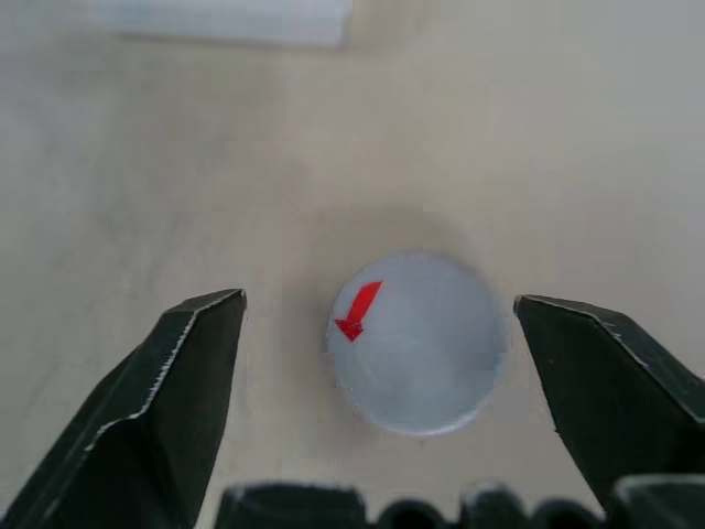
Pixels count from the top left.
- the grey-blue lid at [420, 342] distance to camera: 11.6 centimeters
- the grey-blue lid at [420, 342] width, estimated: 4.8 centimeters
